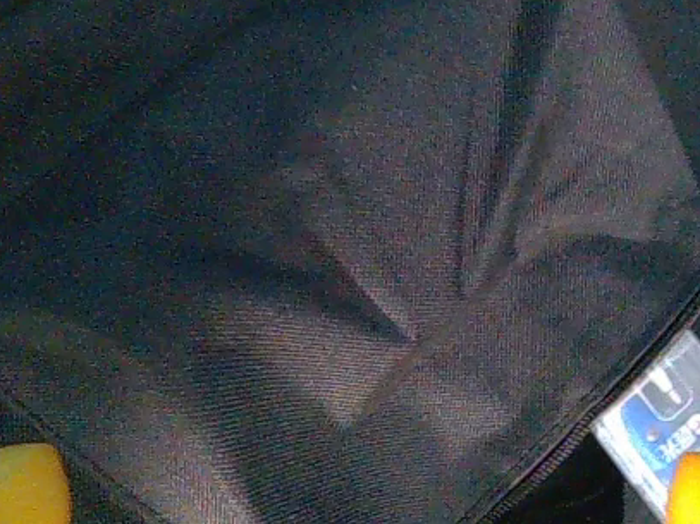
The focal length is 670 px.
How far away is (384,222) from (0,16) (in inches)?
4.53

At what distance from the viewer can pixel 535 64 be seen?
0.203 metres

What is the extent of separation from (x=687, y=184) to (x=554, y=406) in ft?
0.294

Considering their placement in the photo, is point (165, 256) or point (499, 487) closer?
point (165, 256)

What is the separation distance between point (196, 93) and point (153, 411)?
3.23 inches

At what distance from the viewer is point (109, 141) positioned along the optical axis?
6.78 inches

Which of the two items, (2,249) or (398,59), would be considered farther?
(398,59)

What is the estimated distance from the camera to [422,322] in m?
0.184

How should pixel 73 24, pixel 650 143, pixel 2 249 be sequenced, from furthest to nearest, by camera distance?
pixel 650 143 → pixel 73 24 → pixel 2 249

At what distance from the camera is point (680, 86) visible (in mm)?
267

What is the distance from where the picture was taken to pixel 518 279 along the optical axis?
20.0 cm

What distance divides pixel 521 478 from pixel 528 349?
38 millimetres

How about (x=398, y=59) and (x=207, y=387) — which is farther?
(x=398, y=59)

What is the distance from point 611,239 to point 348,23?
0.107 meters

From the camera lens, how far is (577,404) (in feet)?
0.664

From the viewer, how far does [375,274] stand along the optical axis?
0.178 m

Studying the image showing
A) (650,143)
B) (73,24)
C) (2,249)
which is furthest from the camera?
(650,143)

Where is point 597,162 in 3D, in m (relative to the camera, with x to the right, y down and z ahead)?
(0.078, -0.032, 0.209)

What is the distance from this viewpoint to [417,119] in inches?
7.31

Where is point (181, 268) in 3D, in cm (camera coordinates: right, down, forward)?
(-4.0, 0.2, 16.1)

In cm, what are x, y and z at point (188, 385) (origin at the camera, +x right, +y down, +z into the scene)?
(-3.8, 2.9, 15.9)

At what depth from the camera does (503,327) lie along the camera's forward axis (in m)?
0.197

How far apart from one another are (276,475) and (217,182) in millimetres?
74
